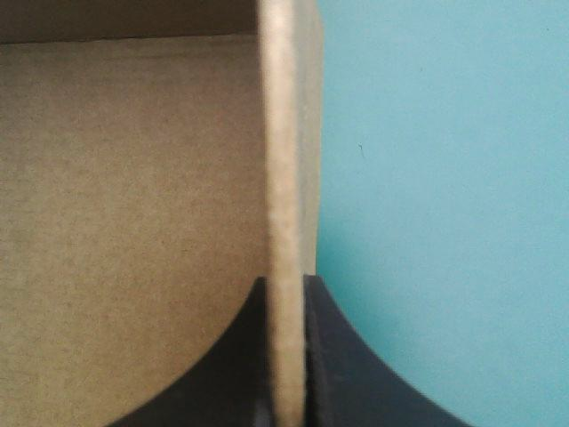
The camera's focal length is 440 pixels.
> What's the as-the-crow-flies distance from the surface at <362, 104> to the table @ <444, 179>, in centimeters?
9.6 centimeters
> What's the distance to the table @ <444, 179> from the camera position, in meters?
0.362 meters
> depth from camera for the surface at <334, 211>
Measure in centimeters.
36.9 centimeters
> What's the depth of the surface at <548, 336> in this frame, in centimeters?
32.2 centimeters
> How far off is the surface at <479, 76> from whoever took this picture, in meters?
0.379 meters
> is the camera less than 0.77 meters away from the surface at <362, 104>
Yep
